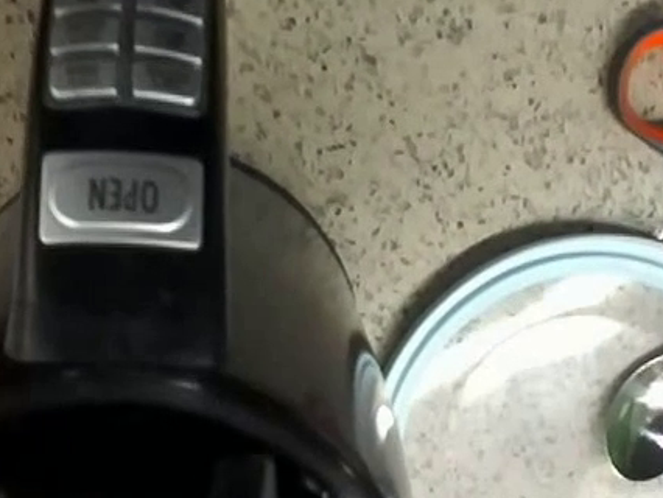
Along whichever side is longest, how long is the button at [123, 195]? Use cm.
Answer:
3
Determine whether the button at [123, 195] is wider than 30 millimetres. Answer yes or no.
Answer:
No.
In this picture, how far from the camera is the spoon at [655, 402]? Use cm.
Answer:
47
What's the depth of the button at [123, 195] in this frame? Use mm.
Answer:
215
